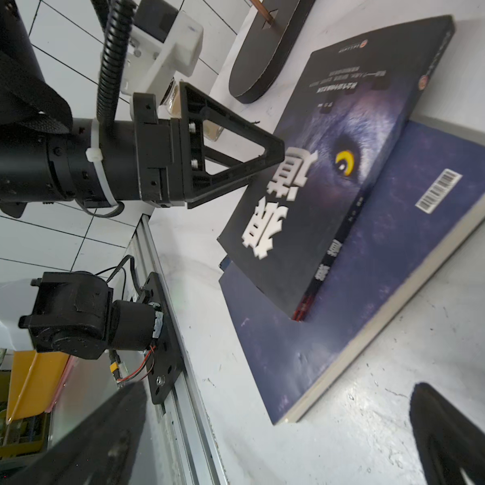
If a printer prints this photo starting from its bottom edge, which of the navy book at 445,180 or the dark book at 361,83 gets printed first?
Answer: the navy book
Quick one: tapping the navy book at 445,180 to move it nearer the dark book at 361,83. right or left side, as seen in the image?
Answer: right
